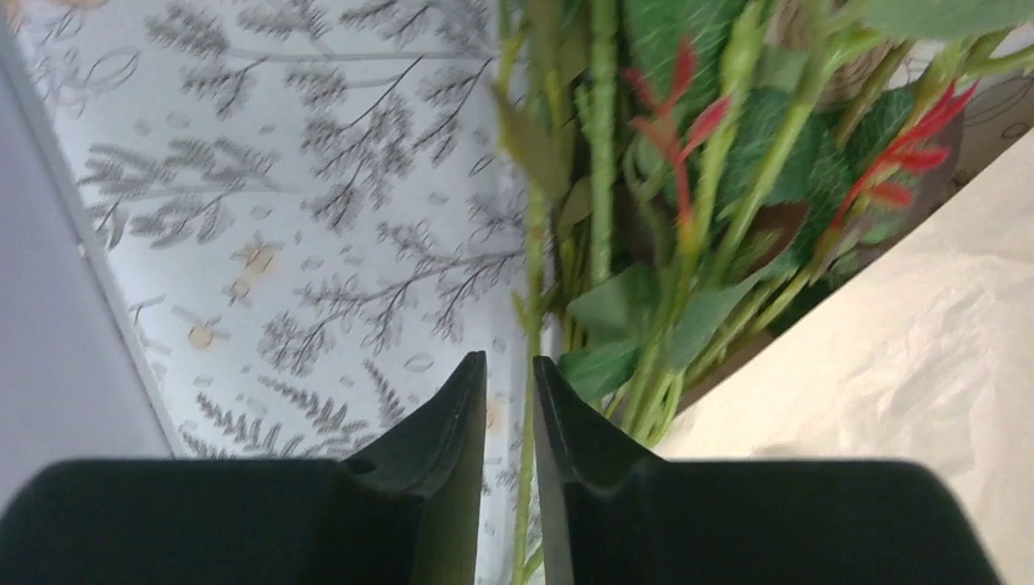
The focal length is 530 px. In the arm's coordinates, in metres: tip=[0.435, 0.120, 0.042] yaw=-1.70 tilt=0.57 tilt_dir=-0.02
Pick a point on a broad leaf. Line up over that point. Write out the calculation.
Broad leaf: at (598, 368)
Going straight down, the gripper lands at: (519, 324)
Gap right in the picture ≈ 0.024 m
Gap up in the picture ≈ 0.002 m
Picture right, in the arm's axes = (cos(yaw), sin(yaw)) = (cos(-1.70), sin(-1.70)) = (-0.129, -0.992)
Picture up, in the arm's axes = (-sin(yaw), cos(yaw)) = (0.992, -0.129)
Move = gap right × picture right + gap up × picture up = 0.024 × (-0.129, -0.992) + 0.002 × (0.992, -0.129) = (-0.001, -0.024) m
Target = tip + move = (0.435, 0.120) + (-0.001, -0.024) = (0.434, 0.096) m
Length of the move = √((-0.001)² + (-0.024)²) = 0.024 m
Lined up before the move (within 0.02 m)? 0.024 ≥ 0.02, so no
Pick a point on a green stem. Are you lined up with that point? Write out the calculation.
Green stem: at (601, 167)
Going straight down, the gripper lands at: (519, 324)
Gap right in the picture ≈ 0.022 m
Gap up in the picture ≈ 0.054 m
Picture right, in the arm's axes = (cos(yaw), sin(yaw)) = (cos(-1.70), sin(-1.70)) = (-0.129, -0.992)
Picture up, in the arm's axes = (-sin(yaw), cos(yaw)) = (0.992, -0.129)
Move = gap right × picture right + gap up × picture up = 0.022 × (-0.129, -0.992) + 0.054 × (0.992, -0.129) = (0.051, -0.029) m
Target = tip + move = (0.435, 0.120) + (0.051, -0.029) = (0.486, 0.091) m
Length of the move = √(0.051² + (-0.029)²) = 0.059 m
Lined up (within 0.02 m)? 0.059 ≥ 0.02, so no
